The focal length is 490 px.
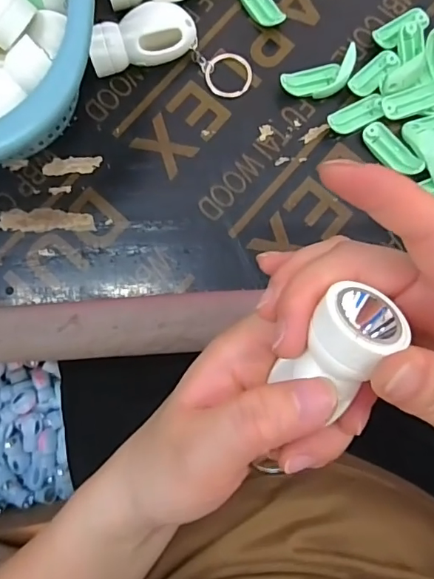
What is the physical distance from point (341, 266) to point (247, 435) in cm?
6.6

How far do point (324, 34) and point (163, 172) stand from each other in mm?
140

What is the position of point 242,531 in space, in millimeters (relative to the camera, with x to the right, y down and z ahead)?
(16, 151, 326)

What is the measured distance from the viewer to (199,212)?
30.0cm

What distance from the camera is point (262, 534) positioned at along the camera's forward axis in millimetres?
321

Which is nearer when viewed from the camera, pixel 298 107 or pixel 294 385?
pixel 294 385

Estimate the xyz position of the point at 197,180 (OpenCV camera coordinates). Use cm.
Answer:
(-1.3, -6.9, 30.2)

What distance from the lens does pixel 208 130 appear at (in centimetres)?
30.4

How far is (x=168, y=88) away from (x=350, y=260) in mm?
192

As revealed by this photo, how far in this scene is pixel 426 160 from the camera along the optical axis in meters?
0.289

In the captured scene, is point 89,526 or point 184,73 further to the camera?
point 184,73

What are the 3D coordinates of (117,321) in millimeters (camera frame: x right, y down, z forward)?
(-58, 17, 283)

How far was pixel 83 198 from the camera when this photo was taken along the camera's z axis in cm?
30.2

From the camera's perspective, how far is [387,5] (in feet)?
1.011

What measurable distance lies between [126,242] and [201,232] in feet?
0.154

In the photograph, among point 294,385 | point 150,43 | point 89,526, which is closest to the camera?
point 294,385

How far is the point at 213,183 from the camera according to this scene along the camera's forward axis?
0.989 feet

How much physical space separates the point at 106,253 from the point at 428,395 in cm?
20.2

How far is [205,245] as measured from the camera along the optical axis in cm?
29.9

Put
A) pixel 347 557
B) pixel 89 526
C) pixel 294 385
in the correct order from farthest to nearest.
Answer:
pixel 347 557
pixel 89 526
pixel 294 385

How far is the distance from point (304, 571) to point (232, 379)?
18.7 centimetres

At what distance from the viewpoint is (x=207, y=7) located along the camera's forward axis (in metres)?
0.310

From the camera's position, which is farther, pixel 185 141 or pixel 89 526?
pixel 185 141
